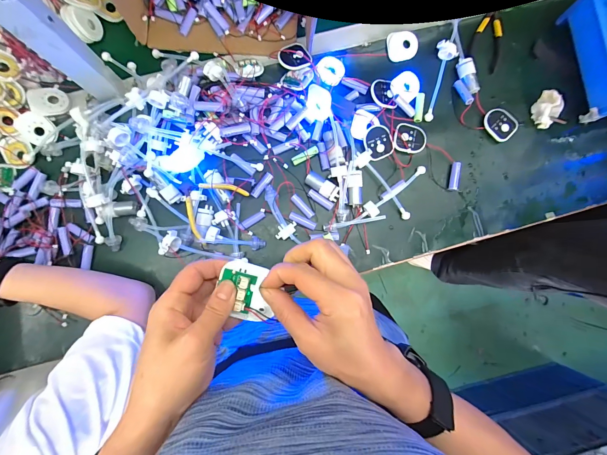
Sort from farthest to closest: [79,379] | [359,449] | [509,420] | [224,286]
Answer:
[509,420] > [79,379] > [224,286] > [359,449]

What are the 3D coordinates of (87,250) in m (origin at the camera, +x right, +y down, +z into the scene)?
(-0.374, 0.040, 0.514)

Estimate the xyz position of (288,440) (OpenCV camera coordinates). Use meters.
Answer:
(-0.008, 0.117, 0.163)

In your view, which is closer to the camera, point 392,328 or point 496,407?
point 392,328

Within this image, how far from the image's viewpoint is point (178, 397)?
204 mm

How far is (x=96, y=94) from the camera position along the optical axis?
1.615 ft

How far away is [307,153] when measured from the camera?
20.79 inches

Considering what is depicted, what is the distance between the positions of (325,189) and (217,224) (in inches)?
7.74

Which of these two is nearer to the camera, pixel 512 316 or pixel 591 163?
pixel 591 163

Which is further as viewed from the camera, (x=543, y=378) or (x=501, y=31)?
(x=543, y=378)

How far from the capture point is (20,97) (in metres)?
0.516

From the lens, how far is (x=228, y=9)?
0.536 m

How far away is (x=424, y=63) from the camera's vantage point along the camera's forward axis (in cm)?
57.1

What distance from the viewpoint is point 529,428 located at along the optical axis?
1032 mm

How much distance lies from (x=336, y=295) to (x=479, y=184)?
1.620 feet

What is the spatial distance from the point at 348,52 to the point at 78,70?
0.448 metres

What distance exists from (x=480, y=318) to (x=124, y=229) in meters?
1.453

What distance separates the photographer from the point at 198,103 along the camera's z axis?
0.501 m

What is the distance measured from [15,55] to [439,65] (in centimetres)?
73.5

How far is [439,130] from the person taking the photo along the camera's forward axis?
56.7 cm

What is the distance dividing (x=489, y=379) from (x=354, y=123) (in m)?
1.463

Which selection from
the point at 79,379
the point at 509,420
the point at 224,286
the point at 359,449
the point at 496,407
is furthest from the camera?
the point at 496,407

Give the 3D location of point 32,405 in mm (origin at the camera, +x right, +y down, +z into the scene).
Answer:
(-315, 207, 346)
